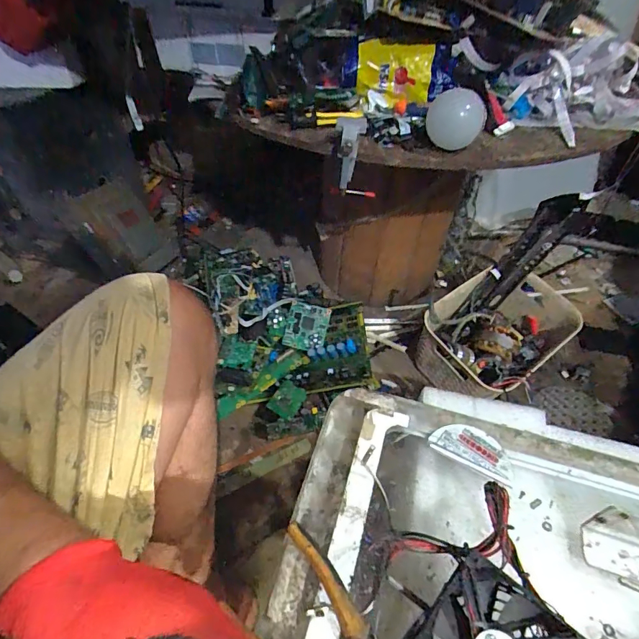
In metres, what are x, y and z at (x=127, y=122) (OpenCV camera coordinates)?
(-0.468, -0.481, 1.012)

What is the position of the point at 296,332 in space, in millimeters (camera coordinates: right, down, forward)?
(-46, 27, 850)

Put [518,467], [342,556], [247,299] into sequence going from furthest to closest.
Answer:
[247,299] → [518,467] → [342,556]

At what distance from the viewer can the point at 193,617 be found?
0.669 ft

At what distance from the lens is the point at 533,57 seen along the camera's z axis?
1.807ft

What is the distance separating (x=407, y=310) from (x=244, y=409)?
44.9 centimetres

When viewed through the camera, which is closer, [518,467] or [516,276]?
[518,467]

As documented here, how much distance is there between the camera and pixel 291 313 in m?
0.857

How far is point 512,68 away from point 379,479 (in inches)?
21.85

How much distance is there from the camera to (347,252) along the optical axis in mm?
928

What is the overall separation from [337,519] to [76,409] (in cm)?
24.2

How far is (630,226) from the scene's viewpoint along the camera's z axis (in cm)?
121.9

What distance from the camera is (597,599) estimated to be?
1.128 feet

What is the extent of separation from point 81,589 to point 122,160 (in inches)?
43.30

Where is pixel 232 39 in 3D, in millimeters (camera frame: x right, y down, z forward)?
(-130, -421, 622)

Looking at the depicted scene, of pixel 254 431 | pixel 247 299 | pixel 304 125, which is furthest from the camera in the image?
pixel 247 299

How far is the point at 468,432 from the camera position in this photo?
0.442 meters

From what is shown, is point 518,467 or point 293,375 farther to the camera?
point 293,375

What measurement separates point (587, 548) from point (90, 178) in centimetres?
120.5

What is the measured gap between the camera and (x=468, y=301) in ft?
2.796

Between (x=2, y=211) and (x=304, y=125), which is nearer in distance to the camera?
(x=304, y=125)

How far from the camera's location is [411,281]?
3.132 feet

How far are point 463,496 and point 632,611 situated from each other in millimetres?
149
